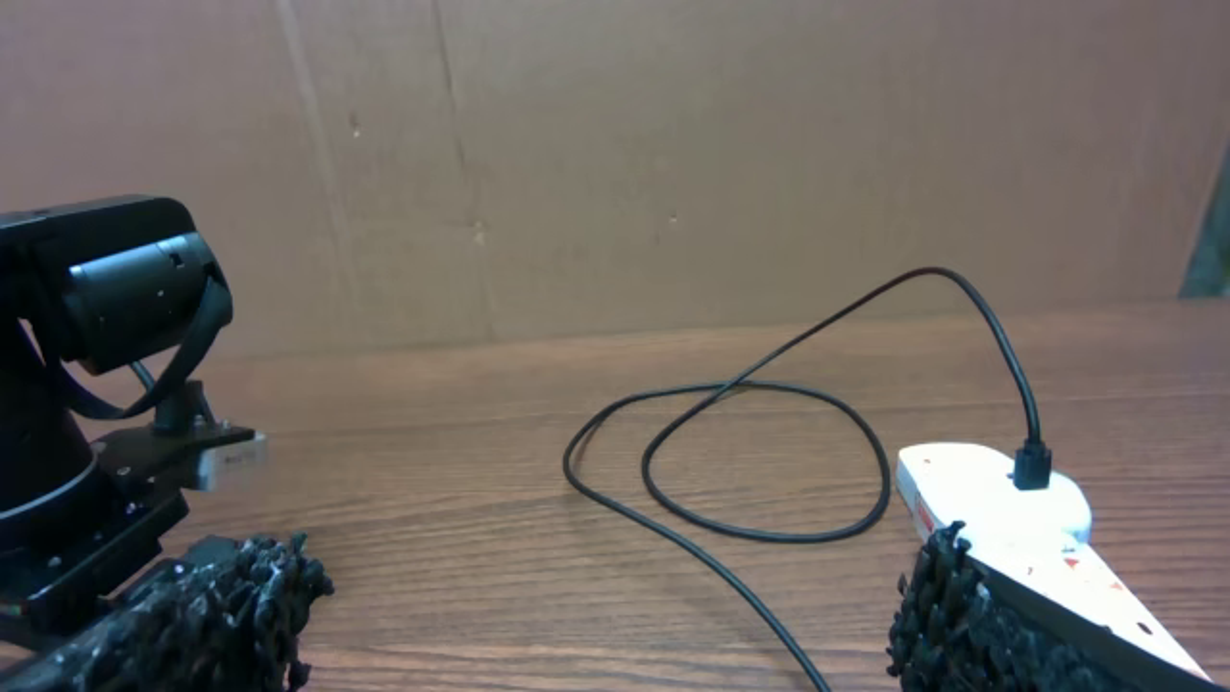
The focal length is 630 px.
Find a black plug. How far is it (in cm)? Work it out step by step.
Pixel: (1031, 473)
Endpoints: (1032, 439), (1032, 489)
Apparent size = 489 - 439 = 50 px
Actual size ≈ 2.3 cm
Distance = focal length × actual size / apparent size = 630 × 2.3 / 50 = 29.0 cm
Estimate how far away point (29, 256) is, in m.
0.238
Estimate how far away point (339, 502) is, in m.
0.429
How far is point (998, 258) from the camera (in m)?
0.565
